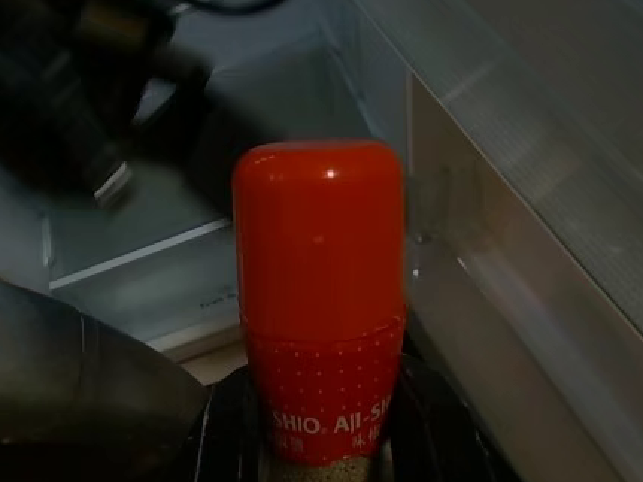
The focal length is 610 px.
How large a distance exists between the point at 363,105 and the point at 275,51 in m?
0.109

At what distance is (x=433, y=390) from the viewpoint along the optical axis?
0.088 metres

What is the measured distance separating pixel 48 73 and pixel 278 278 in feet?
0.333

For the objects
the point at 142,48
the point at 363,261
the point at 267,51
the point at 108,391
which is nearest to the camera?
the point at 363,261

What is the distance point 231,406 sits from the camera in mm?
85

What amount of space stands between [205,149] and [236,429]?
0.096 meters

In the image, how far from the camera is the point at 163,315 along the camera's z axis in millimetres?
722

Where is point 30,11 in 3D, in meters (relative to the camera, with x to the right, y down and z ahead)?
(-0.069, -0.054, 0.140)

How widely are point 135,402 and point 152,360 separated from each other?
1.45 inches

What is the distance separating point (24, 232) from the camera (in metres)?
0.647

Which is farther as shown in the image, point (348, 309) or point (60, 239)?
point (60, 239)

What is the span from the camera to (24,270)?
623 millimetres

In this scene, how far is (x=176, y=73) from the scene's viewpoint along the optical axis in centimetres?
16.8

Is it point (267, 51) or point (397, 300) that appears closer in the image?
point (397, 300)

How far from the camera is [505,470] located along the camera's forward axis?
0.249 feet

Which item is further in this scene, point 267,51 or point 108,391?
point 267,51

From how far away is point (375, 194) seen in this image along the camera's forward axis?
79mm

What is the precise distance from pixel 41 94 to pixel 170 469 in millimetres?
108

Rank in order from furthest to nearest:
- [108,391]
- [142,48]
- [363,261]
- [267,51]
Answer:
1. [267,51]
2. [108,391]
3. [142,48]
4. [363,261]

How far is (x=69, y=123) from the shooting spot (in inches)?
5.91

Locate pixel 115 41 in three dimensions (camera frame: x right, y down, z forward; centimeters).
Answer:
(-5.3, -5.1, 15.3)

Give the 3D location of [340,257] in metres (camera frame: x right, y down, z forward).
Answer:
(0.002, 0.002, 0.078)

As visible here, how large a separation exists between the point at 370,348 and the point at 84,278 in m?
0.619
